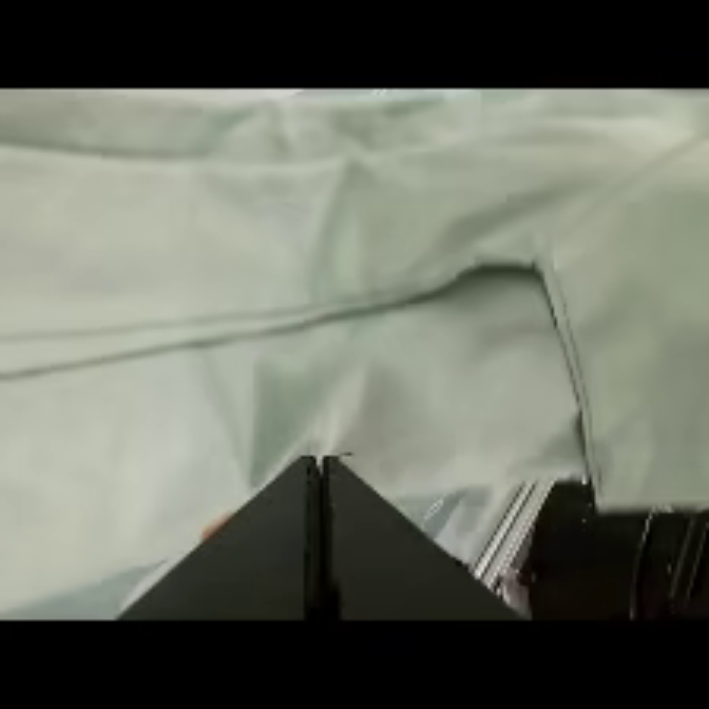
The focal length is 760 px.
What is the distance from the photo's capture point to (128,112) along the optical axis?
24.3cm

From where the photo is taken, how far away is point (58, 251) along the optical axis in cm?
23.2

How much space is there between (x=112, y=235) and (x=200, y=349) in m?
0.056

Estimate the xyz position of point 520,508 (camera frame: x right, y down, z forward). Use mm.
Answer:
(130, 96, 518)

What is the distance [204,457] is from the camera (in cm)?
28.8

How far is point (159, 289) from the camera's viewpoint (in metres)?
0.263

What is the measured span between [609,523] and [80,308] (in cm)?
39.4

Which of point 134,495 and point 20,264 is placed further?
point 134,495

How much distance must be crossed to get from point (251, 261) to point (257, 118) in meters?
0.054

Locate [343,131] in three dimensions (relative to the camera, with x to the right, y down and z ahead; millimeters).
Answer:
(6, -104, 336)

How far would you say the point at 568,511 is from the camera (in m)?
0.519

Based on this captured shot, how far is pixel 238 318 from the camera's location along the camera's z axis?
29.6 cm

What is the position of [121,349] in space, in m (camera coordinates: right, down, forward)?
(-0.069, -0.006, 0.253)

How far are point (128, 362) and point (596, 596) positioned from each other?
362 mm

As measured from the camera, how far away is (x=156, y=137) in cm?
25.4

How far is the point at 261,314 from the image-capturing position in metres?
0.306

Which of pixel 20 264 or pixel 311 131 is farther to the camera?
pixel 311 131

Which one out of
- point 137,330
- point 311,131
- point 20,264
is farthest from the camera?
point 311,131

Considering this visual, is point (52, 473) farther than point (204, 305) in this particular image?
No

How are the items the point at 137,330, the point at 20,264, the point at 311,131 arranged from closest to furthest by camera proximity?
the point at 20,264 → the point at 137,330 → the point at 311,131

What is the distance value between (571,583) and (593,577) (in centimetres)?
1.5

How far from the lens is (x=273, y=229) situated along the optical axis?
0.307 m
